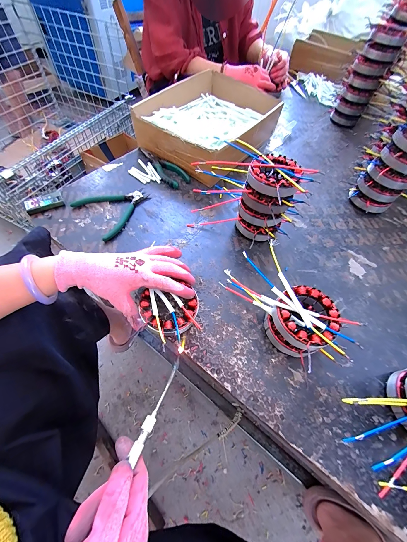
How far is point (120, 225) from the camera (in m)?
0.460
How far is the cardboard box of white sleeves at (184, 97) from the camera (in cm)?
59.3
